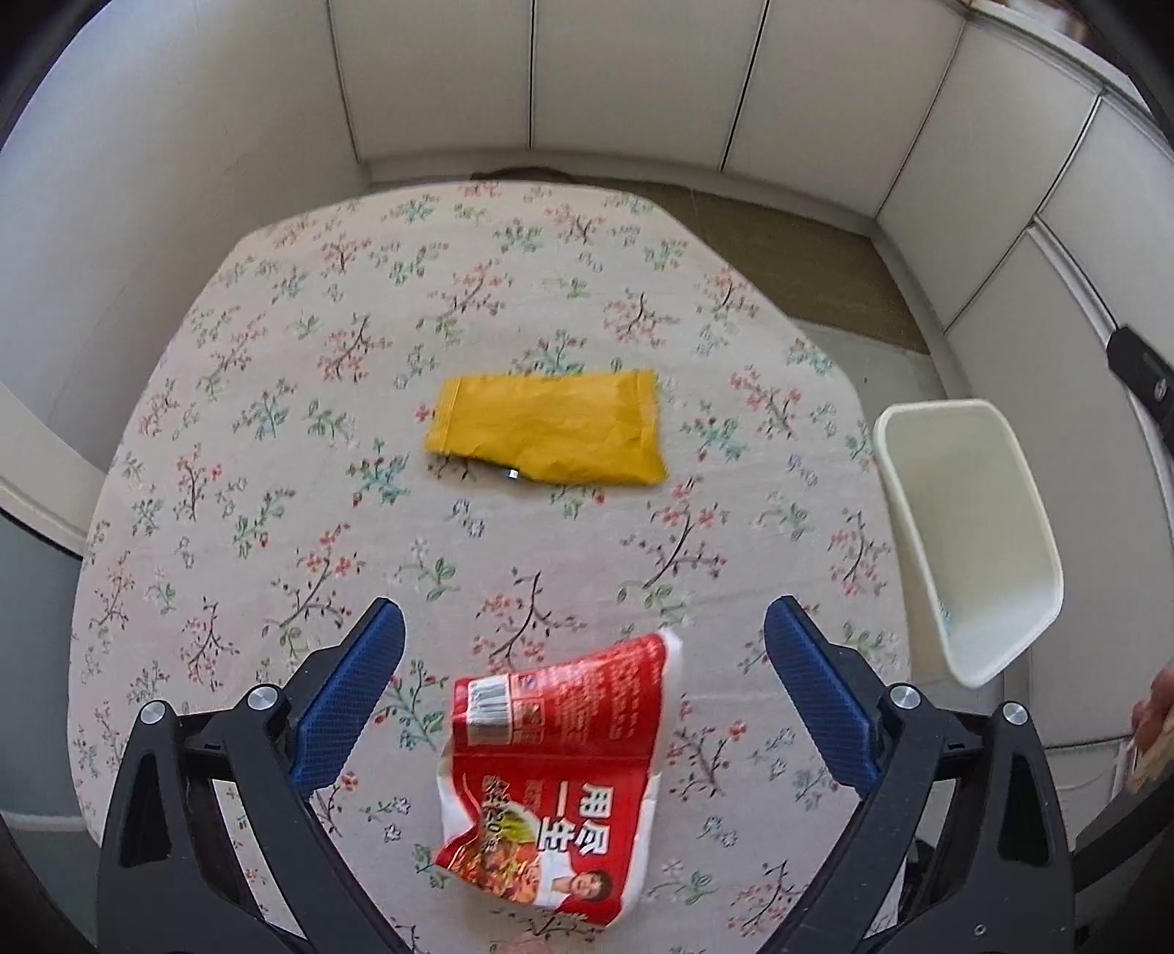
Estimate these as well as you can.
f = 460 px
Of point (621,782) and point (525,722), point (525,722) is higher.
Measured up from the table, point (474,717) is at seven centimetres.
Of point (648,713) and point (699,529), point (699,529) is lower.
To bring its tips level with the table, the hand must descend ten centimetres.
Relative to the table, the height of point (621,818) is four centimetres.
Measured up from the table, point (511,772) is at five centimetres.
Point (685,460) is zero centimetres above the table.
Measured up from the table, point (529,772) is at five centimetres.
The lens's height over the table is twenty-three centimetres.
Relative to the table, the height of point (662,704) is five centimetres.
